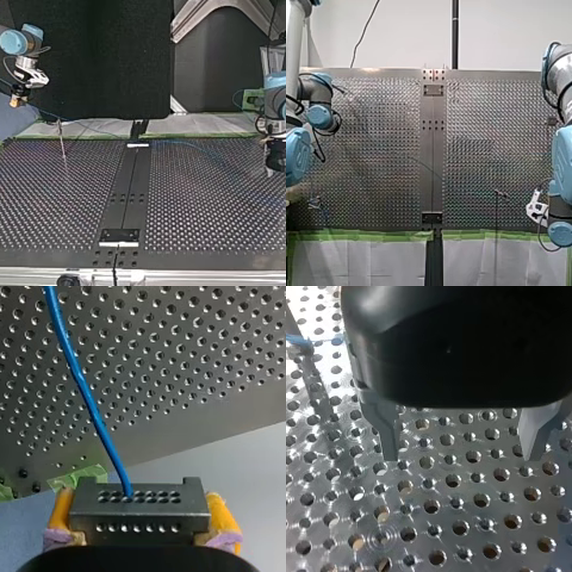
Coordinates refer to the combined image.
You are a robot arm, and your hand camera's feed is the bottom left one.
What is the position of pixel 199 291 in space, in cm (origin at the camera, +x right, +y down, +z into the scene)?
(4.7, -11.4, 33.5)

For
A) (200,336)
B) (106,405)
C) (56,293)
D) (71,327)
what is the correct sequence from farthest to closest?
(106,405) → (200,336) → (71,327) → (56,293)

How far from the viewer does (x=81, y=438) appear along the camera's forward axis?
434 millimetres

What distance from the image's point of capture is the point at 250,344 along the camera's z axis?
1.249 feet

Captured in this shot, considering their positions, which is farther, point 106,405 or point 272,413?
point 272,413

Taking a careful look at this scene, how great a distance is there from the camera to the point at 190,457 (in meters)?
0.793

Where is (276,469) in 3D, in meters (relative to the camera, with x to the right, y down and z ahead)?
(0.281, 0.086, 0.835)

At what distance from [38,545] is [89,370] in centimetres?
38.4

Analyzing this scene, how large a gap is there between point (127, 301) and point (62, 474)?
0.228 meters

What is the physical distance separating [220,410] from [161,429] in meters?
0.067

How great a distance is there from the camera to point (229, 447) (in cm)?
83.4

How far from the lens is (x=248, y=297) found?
0.345 m

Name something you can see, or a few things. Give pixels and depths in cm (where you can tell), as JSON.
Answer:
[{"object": "thin blue cable", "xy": [86, 398]}, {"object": "dark grey rectangular connector", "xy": [133, 504]}, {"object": "perforated metal counter", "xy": [222, 350], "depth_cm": 37.8}]

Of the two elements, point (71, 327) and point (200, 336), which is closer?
point (71, 327)

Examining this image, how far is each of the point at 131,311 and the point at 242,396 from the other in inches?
6.12

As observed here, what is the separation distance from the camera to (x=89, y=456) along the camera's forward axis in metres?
0.453

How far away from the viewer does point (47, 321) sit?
334 millimetres

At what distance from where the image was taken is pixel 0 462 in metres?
0.441
